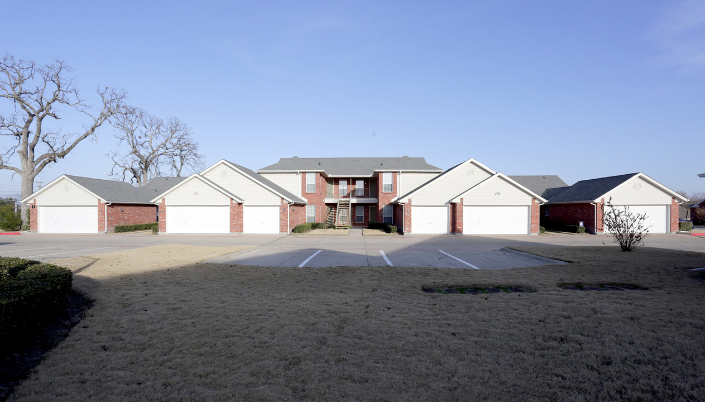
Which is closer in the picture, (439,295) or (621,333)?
(621,333)

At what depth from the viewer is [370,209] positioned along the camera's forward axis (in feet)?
123

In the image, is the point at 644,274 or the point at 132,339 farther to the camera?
the point at 644,274

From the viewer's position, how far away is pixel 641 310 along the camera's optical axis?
614cm

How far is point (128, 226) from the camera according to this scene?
2884 cm

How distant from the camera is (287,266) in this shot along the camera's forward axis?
453 inches

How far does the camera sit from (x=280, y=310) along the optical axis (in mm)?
6359

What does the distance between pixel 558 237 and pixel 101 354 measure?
26.0m

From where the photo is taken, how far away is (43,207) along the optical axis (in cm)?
2838

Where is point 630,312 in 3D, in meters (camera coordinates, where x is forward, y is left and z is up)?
(6.03, -4.71, -1.88)

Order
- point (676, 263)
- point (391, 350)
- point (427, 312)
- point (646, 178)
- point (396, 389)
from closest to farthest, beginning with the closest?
point (396, 389) → point (391, 350) → point (427, 312) → point (676, 263) → point (646, 178)

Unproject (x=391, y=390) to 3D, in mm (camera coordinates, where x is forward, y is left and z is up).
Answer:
(3646, -394, -1941)

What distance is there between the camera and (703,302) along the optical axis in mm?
6695

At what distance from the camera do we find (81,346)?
490 cm

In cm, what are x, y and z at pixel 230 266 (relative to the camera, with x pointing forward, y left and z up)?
(1112, 382, -203)

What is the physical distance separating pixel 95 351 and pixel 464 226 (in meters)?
24.4

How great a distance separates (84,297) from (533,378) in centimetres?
805

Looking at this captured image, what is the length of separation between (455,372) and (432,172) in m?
31.5

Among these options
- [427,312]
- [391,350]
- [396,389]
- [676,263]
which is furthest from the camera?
[676,263]

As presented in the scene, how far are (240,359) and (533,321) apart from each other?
4434mm

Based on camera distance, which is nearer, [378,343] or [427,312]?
[378,343]

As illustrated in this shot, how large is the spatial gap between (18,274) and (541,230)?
94.2 feet

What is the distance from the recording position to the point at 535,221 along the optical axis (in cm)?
2603
